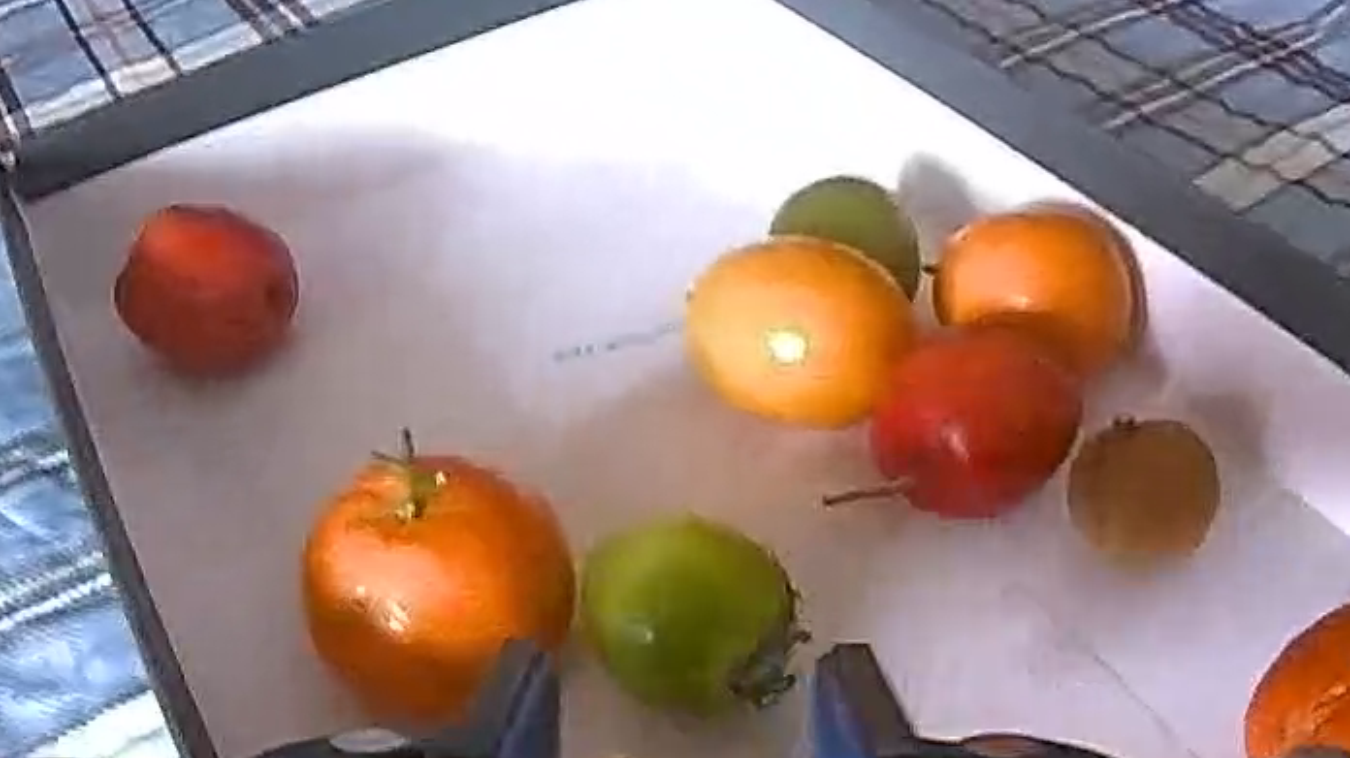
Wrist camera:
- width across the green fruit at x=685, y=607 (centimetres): 2.9
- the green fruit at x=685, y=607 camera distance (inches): 7.6
